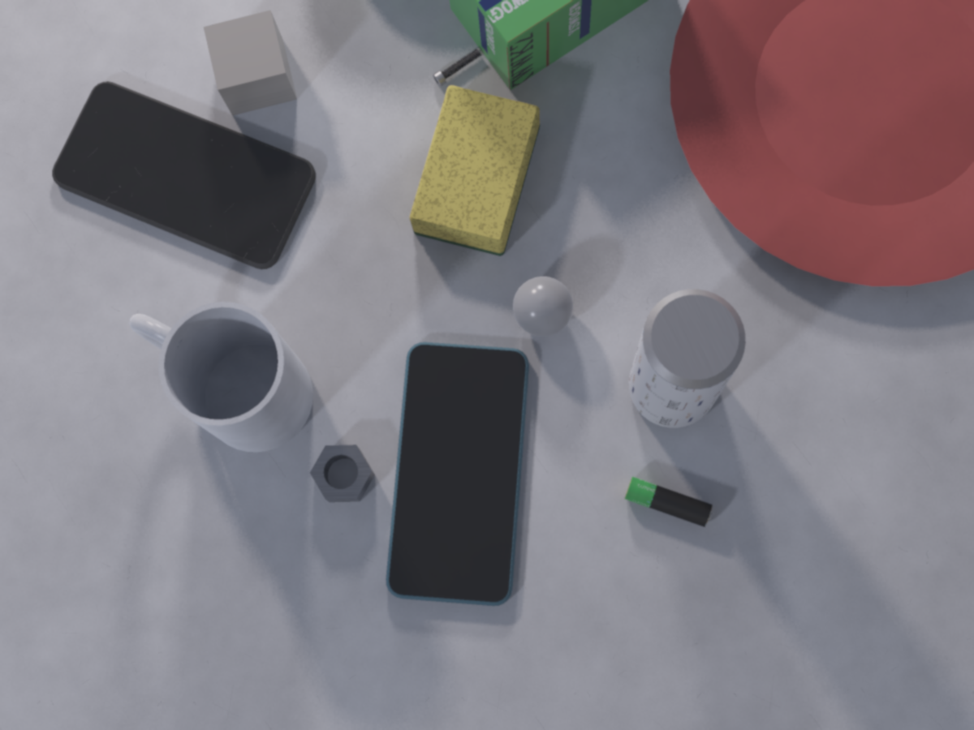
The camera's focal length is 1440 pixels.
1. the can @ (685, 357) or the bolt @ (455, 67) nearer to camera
The can
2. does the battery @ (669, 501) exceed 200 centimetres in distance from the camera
No
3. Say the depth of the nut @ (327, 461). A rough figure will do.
86 centimetres
